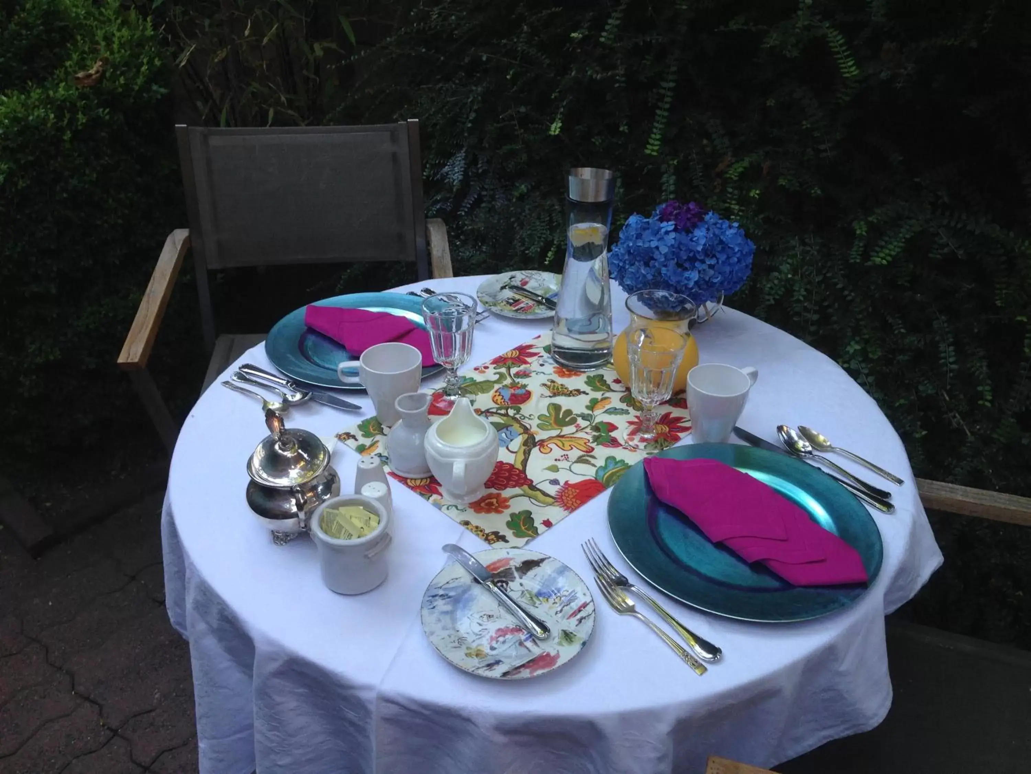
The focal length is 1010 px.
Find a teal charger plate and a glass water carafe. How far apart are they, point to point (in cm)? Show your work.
Teal charger plate: pixel (720, 566), depth ~ 115.5 cm
Glass water carafe: pixel (585, 275), depth ~ 149.5 cm
Offset across the image ~ 39.1 cm
Depth offset = 149.5 - 115.5 = 34.0 cm
Total distance = sqrt(offset across the image**2 + depth offset**2) = sqrt(39.1**2 + 34.0**2) = 51.8 cm
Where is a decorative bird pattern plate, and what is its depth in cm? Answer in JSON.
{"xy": [496, 626], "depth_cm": 108.4}
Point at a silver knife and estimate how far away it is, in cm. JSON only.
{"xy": [843, 482], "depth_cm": 129.6}
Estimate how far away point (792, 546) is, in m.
1.154
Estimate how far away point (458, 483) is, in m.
1.218
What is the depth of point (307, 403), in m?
1.445
